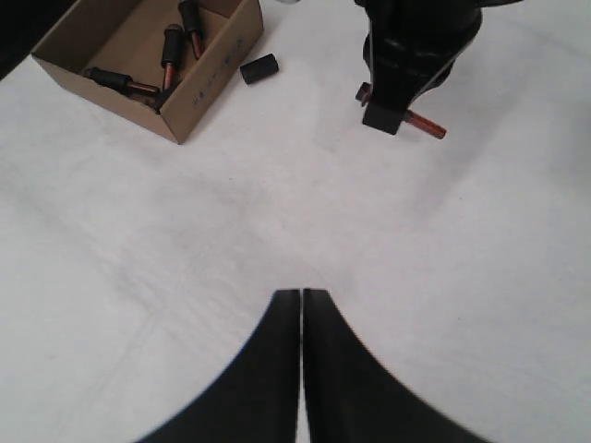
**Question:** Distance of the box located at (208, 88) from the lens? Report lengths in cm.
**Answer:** 41.1 centimeters from the camera.

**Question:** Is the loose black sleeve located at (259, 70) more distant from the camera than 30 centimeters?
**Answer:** Yes.

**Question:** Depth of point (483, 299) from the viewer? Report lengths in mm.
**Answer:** 339 millimeters or so.

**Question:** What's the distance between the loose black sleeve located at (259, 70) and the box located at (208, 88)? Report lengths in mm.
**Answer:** Estimated: 50 millimeters.

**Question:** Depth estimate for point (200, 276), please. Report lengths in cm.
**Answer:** Estimated at 36.5 centimeters.

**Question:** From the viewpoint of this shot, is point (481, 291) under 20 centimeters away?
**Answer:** No.

